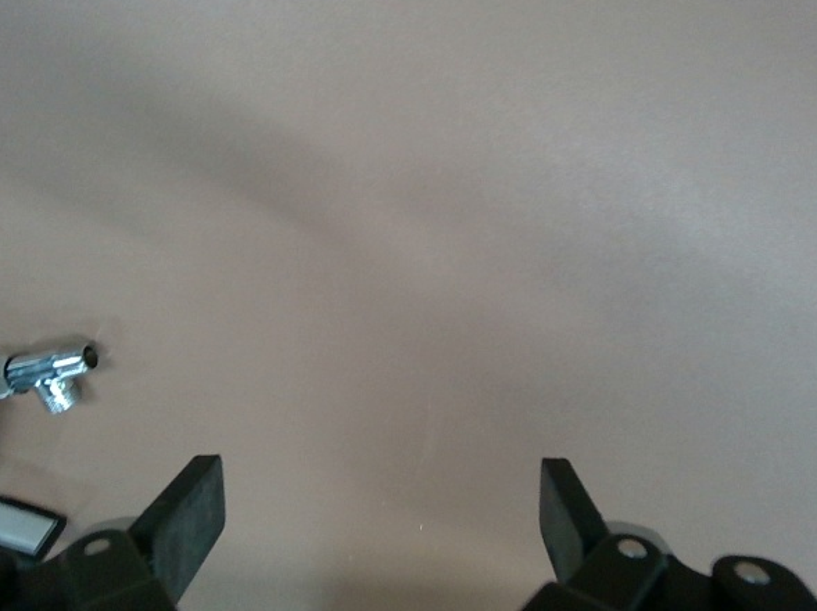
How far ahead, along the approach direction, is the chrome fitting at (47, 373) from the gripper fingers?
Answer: 0.146 m
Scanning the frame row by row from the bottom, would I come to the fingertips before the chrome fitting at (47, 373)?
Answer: yes
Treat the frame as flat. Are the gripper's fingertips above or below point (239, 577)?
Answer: above
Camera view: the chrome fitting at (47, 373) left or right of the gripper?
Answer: left
